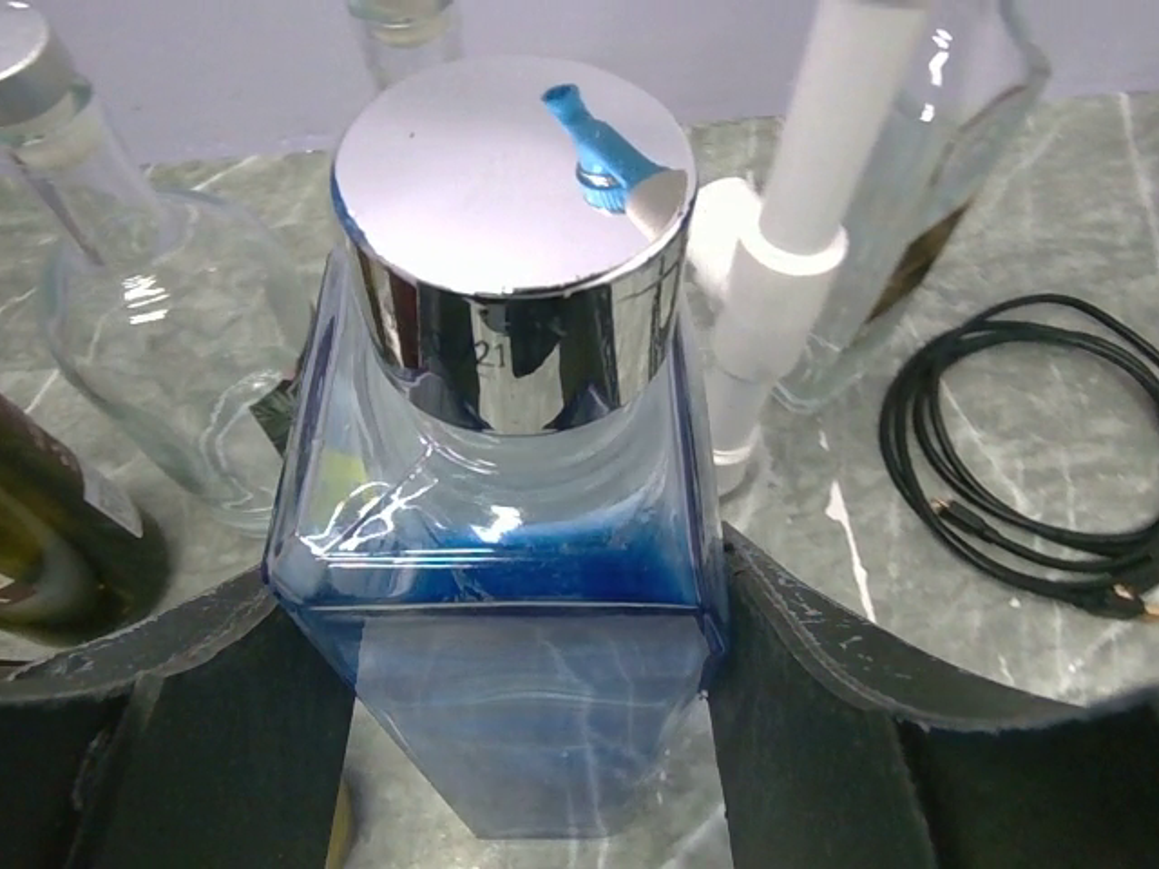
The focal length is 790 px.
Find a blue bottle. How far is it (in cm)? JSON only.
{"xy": [498, 560], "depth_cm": 9.1}
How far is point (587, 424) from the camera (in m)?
0.09
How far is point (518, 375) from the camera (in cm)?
8.1
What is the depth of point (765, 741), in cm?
9.6
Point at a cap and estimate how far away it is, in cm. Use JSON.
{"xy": [509, 154], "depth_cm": 7.9}
